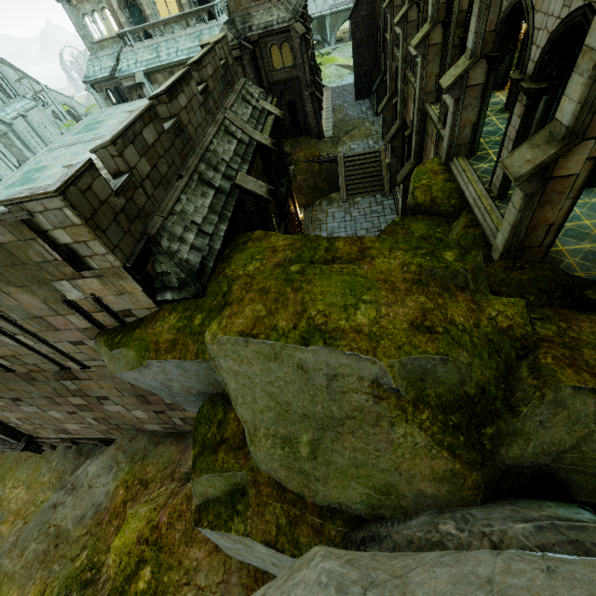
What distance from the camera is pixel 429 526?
3.89 m

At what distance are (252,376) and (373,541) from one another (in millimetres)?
2994

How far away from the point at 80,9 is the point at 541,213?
38.9 meters

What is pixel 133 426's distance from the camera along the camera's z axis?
15.4 metres

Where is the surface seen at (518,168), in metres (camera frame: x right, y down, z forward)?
(4.70, -2.77, 6.36)

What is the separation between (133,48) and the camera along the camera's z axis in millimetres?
25828

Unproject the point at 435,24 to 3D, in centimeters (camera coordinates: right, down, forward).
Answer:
(612, -1217, 1327)

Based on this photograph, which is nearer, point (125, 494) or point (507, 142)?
point (507, 142)

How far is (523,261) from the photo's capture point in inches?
288

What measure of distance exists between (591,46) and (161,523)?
1500 cm

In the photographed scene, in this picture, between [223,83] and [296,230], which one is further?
[296,230]

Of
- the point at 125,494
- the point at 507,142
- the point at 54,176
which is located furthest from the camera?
the point at 125,494

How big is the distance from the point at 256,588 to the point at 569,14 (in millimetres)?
14966

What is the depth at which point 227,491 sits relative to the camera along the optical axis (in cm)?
632

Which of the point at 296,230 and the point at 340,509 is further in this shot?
the point at 296,230

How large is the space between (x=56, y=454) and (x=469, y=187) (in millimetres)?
26423

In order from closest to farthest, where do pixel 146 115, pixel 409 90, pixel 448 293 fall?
pixel 448 293 < pixel 146 115 < pixel 409 90

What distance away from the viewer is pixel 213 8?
932 inches

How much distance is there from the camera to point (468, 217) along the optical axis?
1006cm

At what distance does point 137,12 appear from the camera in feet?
115

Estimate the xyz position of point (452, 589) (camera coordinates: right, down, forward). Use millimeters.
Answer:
(1190, 2247, 2301)

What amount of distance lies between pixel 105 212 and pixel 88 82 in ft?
110

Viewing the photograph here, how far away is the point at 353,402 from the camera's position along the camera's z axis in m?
4.65
